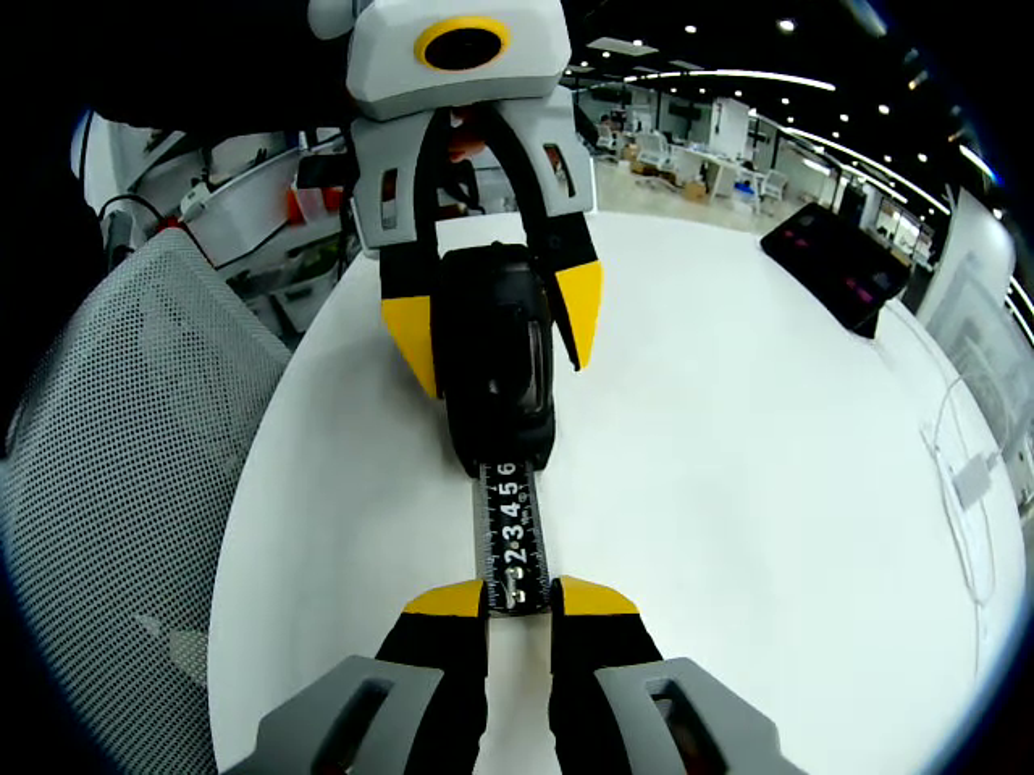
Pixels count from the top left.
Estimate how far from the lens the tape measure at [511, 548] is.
Approximately 12.4 cm.
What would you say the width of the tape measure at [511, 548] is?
About 2.5 cm, judging by the image.
